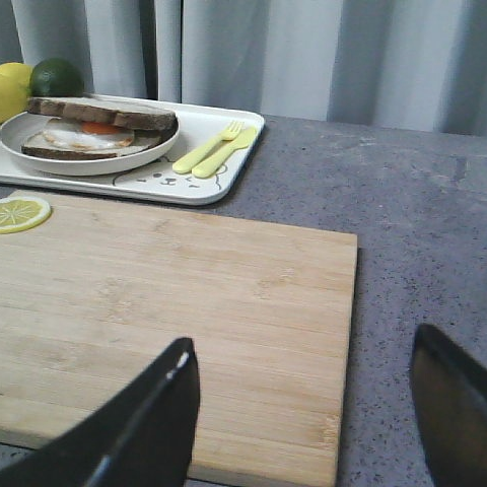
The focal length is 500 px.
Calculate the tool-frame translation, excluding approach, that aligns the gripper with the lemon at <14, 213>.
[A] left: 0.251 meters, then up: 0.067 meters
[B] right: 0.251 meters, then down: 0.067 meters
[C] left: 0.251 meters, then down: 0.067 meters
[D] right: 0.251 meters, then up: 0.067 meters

[C]

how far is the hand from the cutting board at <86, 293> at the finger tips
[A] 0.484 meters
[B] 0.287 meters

[B]

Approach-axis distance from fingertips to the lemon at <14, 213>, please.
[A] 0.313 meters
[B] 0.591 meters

[A]

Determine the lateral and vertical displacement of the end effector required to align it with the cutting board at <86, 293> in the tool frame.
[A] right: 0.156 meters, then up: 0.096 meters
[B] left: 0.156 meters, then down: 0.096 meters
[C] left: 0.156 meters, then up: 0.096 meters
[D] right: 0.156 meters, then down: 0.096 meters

[B]

